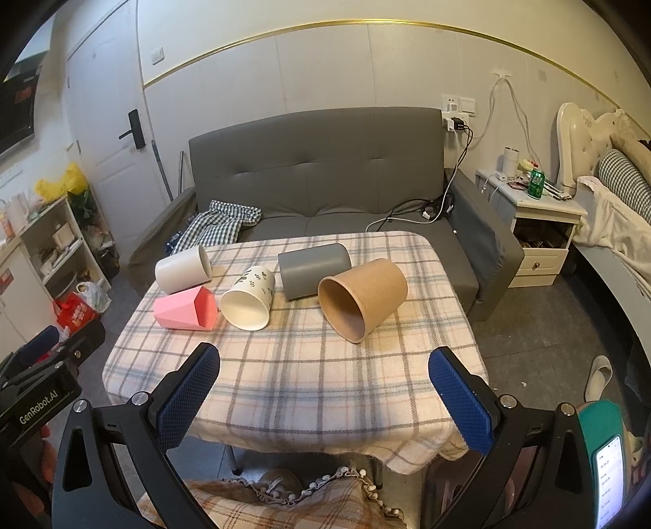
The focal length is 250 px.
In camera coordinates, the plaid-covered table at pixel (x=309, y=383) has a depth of 0.276 m.
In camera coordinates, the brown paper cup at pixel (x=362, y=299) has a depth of 0.272 m.
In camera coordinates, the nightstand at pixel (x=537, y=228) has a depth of 0.975 m.
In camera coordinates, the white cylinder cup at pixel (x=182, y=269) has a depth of 0.406 m.
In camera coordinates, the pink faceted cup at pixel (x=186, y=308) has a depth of 0.318 m.
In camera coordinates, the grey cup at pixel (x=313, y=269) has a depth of 0.357 m.
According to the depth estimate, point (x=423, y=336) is 0.307 m from the camera.
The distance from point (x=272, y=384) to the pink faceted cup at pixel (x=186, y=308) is 0.164 m.
